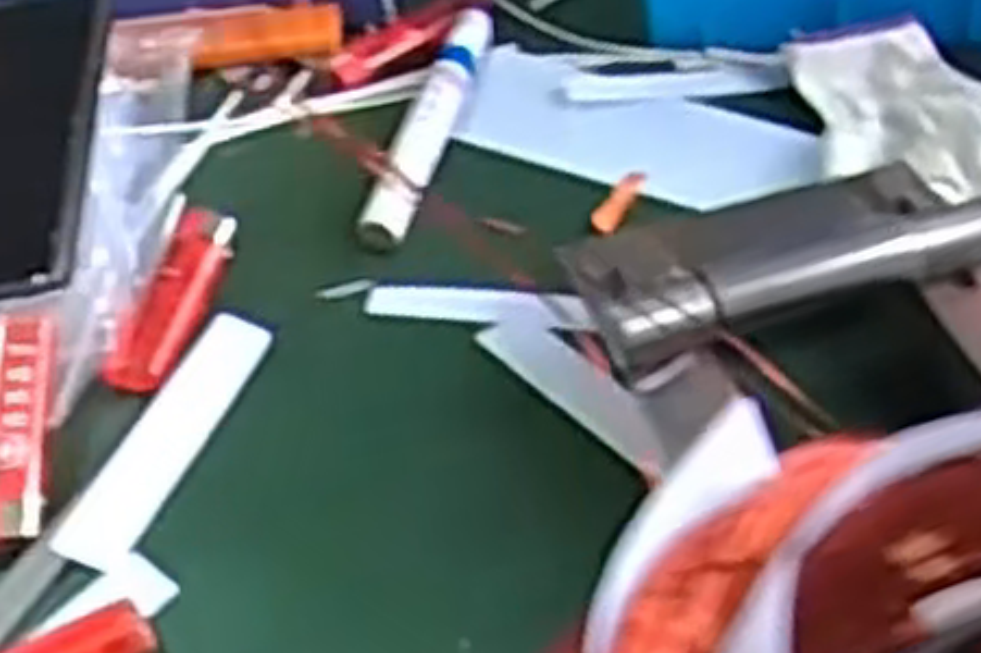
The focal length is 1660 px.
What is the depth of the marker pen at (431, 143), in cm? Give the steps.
Edge pixels: (482, 9), (372, 246)
Physical span across the line of sight ≈ 10.3 cm
Span in pixels = √((482 − 372)² + (246 − 9)²) = 261 px
Distance = focal length × physical span ÷ span in pixels = 1660 × 10.3 ÷ 261 = 65.5 cm
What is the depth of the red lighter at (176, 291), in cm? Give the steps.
Edge pixels: (223, 213), (122, 393)
Physical span across the line of sight ≈ 7.3 cm
Span in pixels = √((223 − 122)² + (393 − 213)²) = 206 px
Distance = focal length × physical span ÷ span in pixels = 1660 × 7.3 ÷ 206 = 58.8 cm
